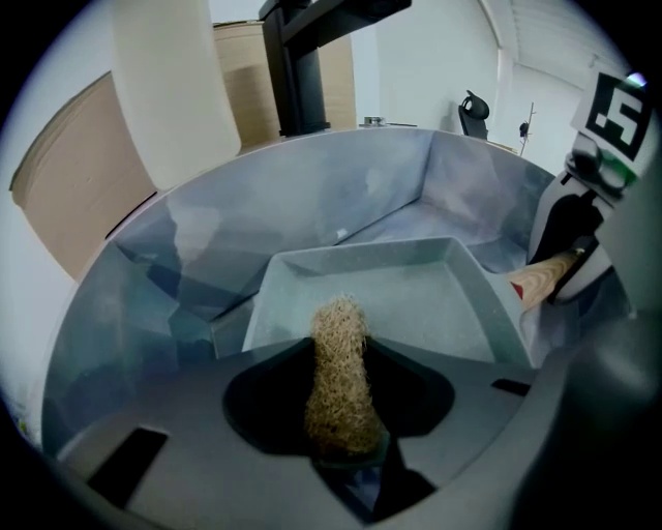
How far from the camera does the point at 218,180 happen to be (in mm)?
87

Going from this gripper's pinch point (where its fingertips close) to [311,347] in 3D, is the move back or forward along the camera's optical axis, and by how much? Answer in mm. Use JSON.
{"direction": "back", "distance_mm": 20}

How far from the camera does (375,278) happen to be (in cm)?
16.2

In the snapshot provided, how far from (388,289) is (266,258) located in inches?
5.03

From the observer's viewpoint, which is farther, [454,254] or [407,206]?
[407,206]

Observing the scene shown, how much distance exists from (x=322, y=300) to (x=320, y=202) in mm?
100

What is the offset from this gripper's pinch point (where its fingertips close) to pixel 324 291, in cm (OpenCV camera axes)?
(-1.8, -2.4, 4.9)

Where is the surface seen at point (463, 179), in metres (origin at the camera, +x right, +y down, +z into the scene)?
(0.214, -0.138, 0.195)

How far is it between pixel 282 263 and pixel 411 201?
255 millimetres

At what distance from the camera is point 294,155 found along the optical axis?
0.110 m

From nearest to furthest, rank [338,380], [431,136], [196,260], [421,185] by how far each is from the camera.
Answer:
[338,380] < [196,260] < [431,136] < [421,185]

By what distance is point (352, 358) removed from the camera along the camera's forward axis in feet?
0.269

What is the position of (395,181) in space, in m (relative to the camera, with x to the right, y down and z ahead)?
(0.090, -0.120, 0.206)

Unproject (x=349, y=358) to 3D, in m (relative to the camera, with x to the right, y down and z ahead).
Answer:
(0.009, 0.056, 0.082)

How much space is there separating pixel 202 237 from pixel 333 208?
0.130 metres

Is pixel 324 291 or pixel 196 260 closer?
pixel 196 260

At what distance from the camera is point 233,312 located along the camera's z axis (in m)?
0.152

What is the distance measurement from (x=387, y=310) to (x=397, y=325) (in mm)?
17

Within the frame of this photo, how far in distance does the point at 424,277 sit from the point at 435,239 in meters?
0.042

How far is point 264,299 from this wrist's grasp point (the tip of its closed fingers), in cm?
7.1

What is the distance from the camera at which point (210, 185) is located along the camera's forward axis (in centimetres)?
8.5

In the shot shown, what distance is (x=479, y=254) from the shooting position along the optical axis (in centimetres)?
16.7

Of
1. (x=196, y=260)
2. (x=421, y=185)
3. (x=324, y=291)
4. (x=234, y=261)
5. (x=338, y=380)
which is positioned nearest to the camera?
(x=338, y=380)

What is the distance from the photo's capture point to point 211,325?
0.139 meters

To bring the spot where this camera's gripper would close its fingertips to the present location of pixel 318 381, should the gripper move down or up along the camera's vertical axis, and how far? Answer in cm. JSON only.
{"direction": "down", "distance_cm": 2.0}

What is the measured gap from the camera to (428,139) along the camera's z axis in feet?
0.633
